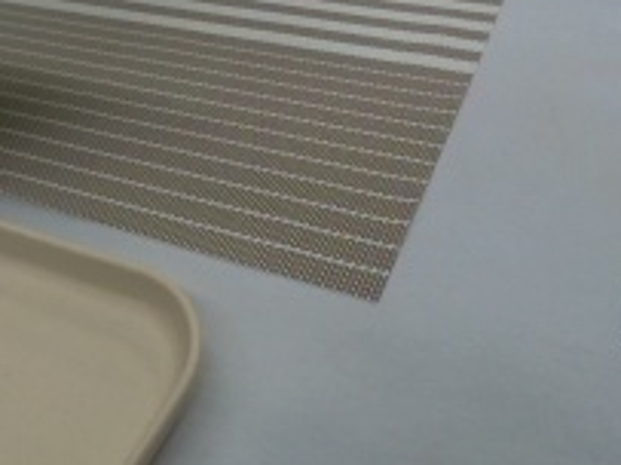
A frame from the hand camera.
Prompt: How far away does the placemat at x=218, y=93 sit from the point where this was shot? Roughly is fine. (Use "N/A" if it's out of view.)
Response: 307 mm

